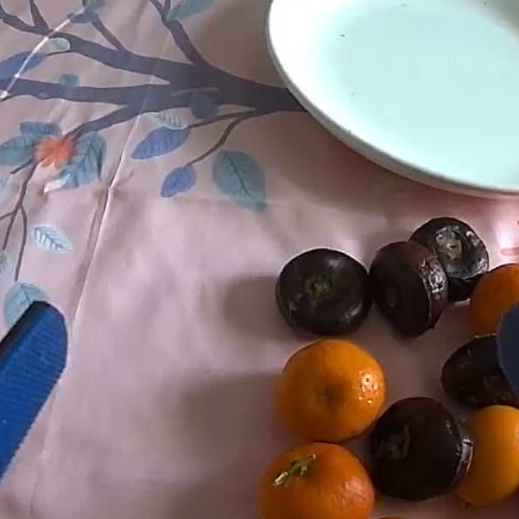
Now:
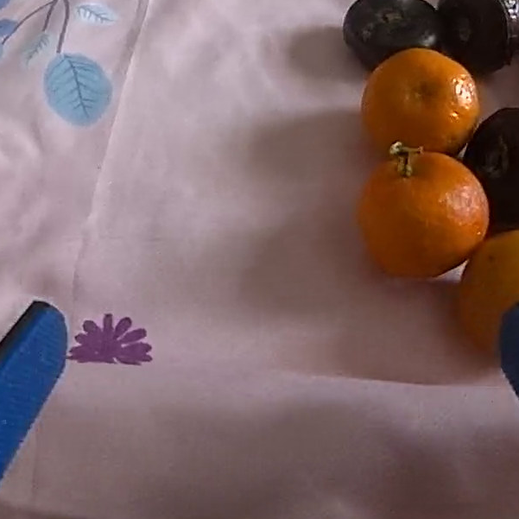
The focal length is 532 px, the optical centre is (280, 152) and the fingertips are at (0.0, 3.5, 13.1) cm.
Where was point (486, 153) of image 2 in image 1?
[391, 434]
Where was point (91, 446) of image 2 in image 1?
out of view
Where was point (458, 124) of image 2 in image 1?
[358, 421]
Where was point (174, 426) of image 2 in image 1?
out of view
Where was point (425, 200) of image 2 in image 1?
[312, 499]
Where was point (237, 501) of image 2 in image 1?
out of view
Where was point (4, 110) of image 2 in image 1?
out of view
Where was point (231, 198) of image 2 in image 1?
[162, 453]
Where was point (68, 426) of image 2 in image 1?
out of view
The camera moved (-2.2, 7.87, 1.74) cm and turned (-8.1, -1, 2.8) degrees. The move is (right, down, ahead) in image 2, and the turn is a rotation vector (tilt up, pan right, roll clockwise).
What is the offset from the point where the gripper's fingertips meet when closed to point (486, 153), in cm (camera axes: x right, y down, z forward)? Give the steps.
Match in image 1: (391, 434)
Lens distortion: too large to triangulate
Depth by eye: about 16.6 cm
Right of the camera: about 6.8 cm
Down from the camera: about 0.0 cm
Offset = (right, down, depth) - fingertips = (6.8, 0.0, 16.6) - (0.0, 3.5, 13.1) = (6.8, -3.5, 3.5) cm
Would the fingertips close on that exact spot? no
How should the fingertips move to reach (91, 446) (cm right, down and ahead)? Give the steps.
Match in image 1: out of view, so can't triangulate
Depth by eye: about 12.5 cm
Right of the camera: about -5.2 cm
Down from the camera: about 8.2 cm
Offset = (right, down, depth) - fingertips = (-5.2, 8.2, 12.5) - (0.0, 3.5, 13.1) = (-5.2, 4.7, -0.6) cm
Would the fingertips close on that exact spot? no
